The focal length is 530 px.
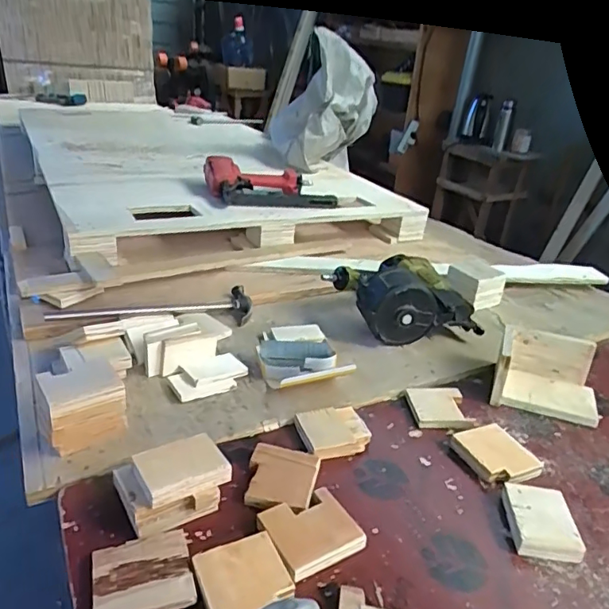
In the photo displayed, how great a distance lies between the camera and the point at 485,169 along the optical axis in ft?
8.040

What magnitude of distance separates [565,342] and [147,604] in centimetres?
72.0

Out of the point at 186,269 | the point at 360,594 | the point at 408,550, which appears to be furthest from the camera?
the point at 186,269

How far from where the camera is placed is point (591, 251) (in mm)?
2210

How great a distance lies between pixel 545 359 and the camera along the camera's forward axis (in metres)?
0.877

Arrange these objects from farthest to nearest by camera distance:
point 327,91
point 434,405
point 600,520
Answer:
point 327,91
point 434,405
point 600,520

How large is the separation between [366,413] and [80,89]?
7.292 feet

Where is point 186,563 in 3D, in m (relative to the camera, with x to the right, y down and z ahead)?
(-0.117, 0.256, 0.520)

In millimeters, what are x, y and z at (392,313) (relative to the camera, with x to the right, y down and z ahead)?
(153, 16, 917)

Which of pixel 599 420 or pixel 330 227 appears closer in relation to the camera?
pixel 599 420

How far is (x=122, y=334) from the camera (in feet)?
2.696

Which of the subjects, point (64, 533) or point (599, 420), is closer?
point (64, 533)

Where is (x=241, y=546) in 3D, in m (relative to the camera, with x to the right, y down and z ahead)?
(-0.065, 0.247, 0.537)

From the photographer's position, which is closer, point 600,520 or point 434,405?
point 600,520

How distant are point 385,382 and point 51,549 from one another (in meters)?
1.057

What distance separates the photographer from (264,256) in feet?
3.851

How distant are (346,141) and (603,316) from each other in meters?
0.993

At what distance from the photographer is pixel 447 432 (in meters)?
0.753

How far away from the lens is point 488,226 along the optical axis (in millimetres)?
2512

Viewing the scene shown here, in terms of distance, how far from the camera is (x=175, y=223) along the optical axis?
1.100m

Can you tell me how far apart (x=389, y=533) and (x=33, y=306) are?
2.287 feet

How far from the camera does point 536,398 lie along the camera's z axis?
83.6cm

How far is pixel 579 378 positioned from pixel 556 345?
0.213ft
